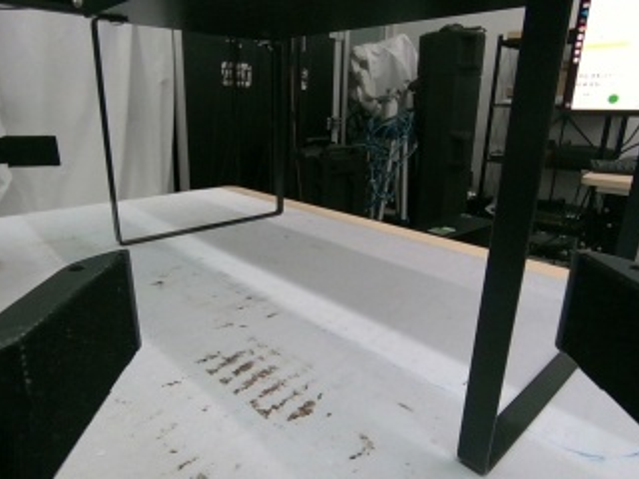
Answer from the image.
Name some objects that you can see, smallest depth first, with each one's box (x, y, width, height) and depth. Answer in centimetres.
black cabinet: [182, 32, 151, 162], 208.7 cm
blue cable bundle: [363, 112, 52, 108], 238.4 cm
black metal shelf rack: [477, 34, 44, 168], 282.4 cm

